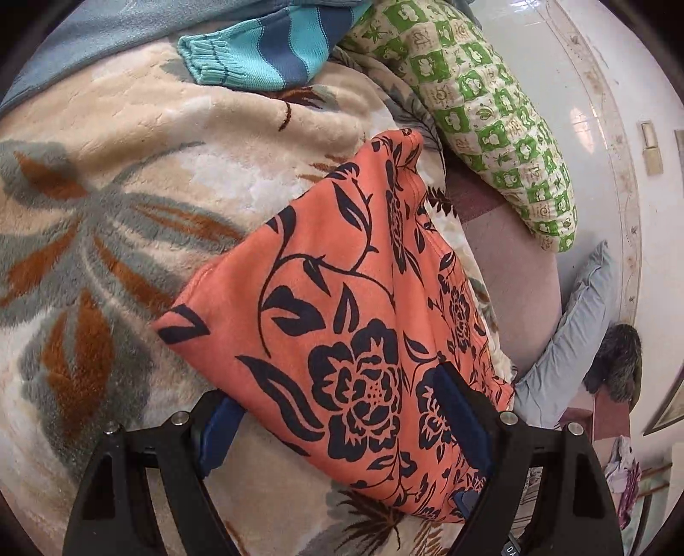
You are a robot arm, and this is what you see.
Q1. Please tell me the depth of the point at (302, 220) as seen from the camera.
A1. 112 mm

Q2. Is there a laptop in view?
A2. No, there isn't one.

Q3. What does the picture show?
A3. A gripper is over an orange cloth with dark flowers on a leaf-patterned blanket, with pillows and a striped knit item nearby.

Q4. So is the point at (373, 402) further from the camera than 310 mm, would you say? Yes or no?
A4. no

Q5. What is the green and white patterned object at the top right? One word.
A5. Pillow

Q6. Which of the point at (545, 332) and the green pillow at (483, 107) is the camera farther from?
A6. the point at (545, 332)

Q7. distance camera the point at (176, 292)
A7. 92 mm

